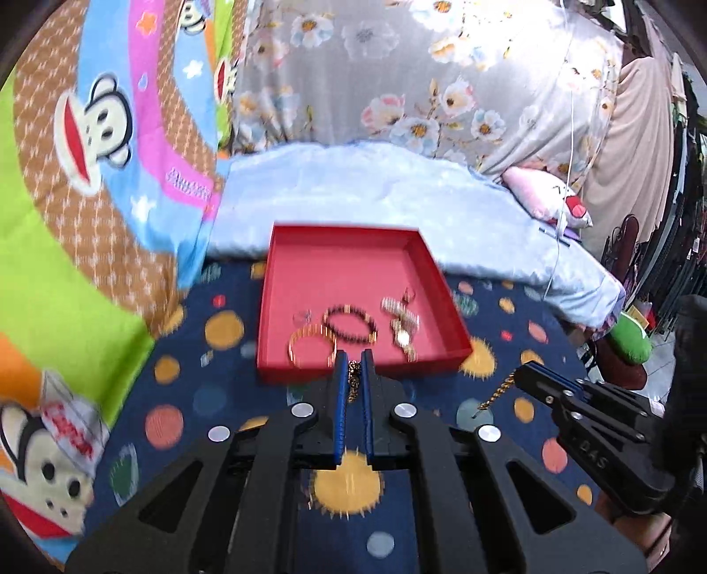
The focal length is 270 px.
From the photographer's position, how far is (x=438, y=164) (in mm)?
1073

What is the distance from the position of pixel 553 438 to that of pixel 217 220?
662 millimetres

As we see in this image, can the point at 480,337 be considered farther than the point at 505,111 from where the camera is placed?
No

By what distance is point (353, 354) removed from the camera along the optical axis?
32.0 centimetres

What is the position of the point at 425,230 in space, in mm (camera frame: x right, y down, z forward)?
(157, -124, 570)

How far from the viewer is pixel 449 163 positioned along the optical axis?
1099mm

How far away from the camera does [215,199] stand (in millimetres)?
512

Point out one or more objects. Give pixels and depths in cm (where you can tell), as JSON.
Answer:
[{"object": "beaded bracelet", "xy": [352, 324]}, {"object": "red tray", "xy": [339, 269], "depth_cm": 42.1}, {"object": "chunkier gold chain", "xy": [497, 393]}, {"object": "gold bangle", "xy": [309, 346]}]

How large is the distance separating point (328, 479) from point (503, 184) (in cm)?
133.1

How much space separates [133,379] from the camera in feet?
0.769

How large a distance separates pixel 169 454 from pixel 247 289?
0.877ft

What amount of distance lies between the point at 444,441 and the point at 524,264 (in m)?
0.598

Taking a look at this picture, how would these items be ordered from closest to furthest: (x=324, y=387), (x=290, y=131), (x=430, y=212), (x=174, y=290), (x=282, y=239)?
(x=324, y=387) → (x=174, y=290) → (x=282, y=239) → (x=430, y=212) → (x=290, y=131)

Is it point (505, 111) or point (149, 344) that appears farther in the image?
point (505, 111)

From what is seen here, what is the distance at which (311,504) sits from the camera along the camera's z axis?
18.1 centimetres

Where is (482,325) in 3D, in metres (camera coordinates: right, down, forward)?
(0.205, 0.062, 0.398)

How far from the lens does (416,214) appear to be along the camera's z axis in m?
0.636

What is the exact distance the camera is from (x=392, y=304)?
0.380m
